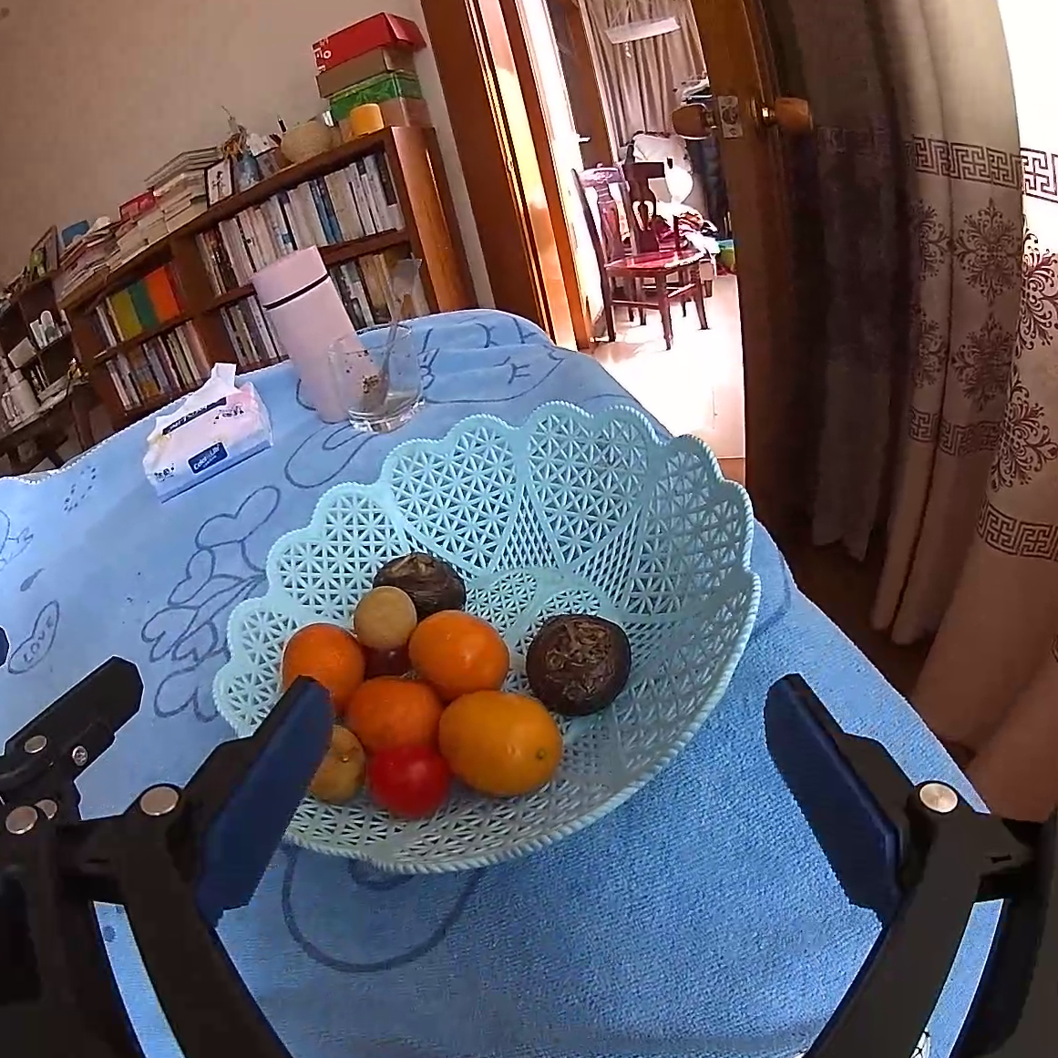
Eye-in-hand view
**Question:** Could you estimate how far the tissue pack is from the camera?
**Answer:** 0.440 meters.

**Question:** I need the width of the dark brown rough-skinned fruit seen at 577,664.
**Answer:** 0.037 meters wide.

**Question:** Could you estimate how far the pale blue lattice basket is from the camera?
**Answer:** It's 0.267 meters away.

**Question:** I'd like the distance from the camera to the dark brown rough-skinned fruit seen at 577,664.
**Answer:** 0.192 meters or so.

